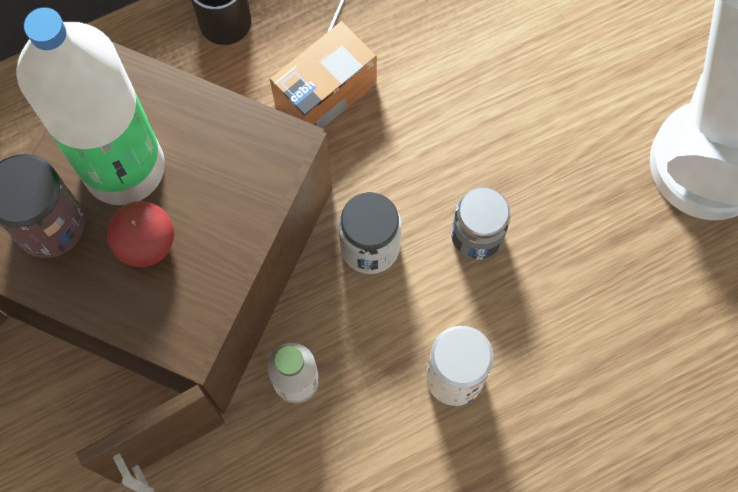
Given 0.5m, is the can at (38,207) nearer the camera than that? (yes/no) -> no
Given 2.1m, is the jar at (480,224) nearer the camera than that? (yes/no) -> yes
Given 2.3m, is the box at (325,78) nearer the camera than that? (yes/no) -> yes
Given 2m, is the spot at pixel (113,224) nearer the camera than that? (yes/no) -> yes
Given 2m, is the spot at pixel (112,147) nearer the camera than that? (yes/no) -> yes
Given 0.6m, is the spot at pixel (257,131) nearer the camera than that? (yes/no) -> no
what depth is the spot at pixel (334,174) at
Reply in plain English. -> From the viewpoint of this photo, the spot at pixel (334,174) is 1.41m away.
